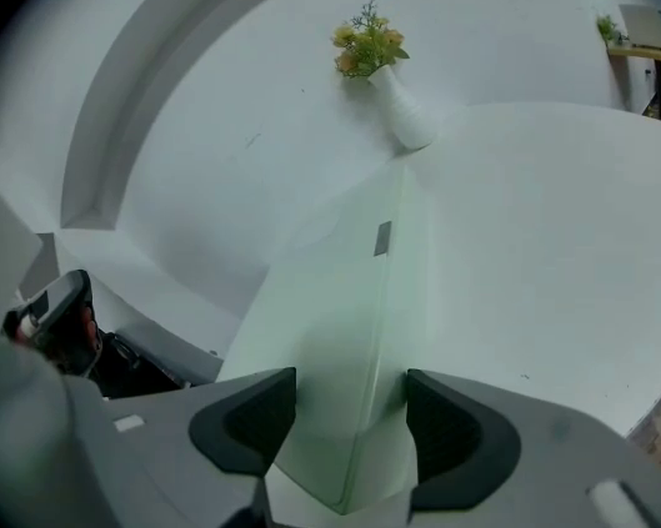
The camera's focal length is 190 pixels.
less depth (the spot at column 490, row 184 vs the spot at column 345, row 110) - the spot at column 490, row 184
direct distance the spot at column 345, row 110–the spot at column 205, row 147 - 15.2 inches
distance between the spot at column 491, row 197 and the spot at column 505, row 337 - 6.1 inches
lens-to-spot at column 491, row 197 distance - 6.2 inches
the spot at column 349, row 122 depth value - 17.3 inches
viewer distance to the spot at column 304, row 202 - 21.8 inches
the spot at column 205, row 147 z distance from camera - 17.3 inches
